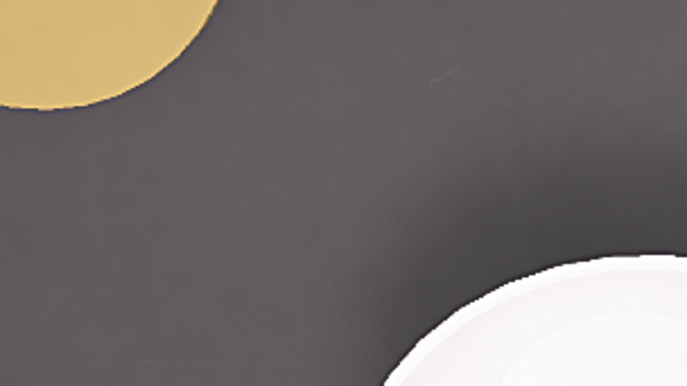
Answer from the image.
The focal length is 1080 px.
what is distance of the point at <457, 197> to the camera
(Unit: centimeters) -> 25.7 cm
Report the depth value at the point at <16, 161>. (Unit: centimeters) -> 27.3 cm
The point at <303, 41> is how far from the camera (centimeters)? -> 24.9 cm
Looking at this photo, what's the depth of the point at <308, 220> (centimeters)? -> 26.6 cm
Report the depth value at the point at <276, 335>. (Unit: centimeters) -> 27.9 cm
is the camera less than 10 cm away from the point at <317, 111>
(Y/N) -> N
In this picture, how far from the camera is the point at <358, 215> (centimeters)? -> 26.3 cm
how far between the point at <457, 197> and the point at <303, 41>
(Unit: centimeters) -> 5.1 cm
